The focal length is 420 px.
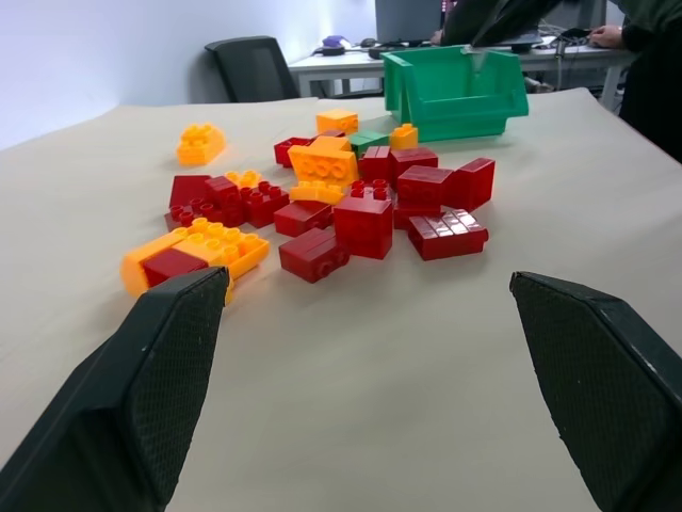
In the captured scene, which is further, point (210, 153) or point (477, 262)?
point (210, 153)

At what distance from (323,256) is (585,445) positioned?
7.15 inches

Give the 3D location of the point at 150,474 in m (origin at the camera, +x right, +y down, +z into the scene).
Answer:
(-0.029, 0.033, 0.062)

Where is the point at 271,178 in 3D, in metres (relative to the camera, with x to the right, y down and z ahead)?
(-0.068, -0.077, 0.411)

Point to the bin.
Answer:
(452,91)

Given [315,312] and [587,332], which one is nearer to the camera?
[587,332]

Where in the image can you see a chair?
[255, 69]

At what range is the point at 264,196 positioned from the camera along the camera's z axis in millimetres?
318

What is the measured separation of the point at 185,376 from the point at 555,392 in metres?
0.071

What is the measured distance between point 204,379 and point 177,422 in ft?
0.046

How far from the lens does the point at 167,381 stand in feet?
0.221

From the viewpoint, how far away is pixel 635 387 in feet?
0.203

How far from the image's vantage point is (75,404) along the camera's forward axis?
0.056 metres

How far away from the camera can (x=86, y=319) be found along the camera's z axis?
0.243 m

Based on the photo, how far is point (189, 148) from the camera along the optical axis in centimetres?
46.5

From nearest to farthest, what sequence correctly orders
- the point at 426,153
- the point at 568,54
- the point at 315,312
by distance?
the point at 315,312 → the point at 426,153 → the point at 568,54

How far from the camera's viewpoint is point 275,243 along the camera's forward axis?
0.955 feet

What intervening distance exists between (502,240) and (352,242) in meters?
0.097

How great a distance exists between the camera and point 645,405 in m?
0.060
